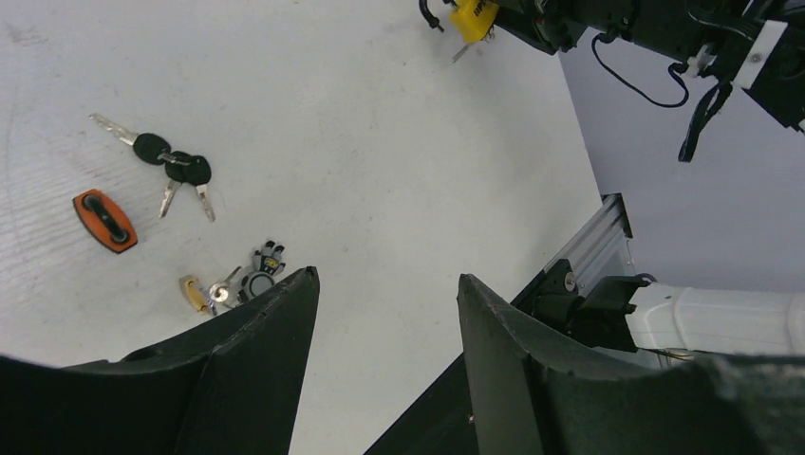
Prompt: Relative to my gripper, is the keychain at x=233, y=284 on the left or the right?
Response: Left.

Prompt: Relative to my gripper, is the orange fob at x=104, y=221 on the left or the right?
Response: Left.

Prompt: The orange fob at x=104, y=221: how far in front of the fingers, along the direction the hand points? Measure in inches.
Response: 2.9 inches.

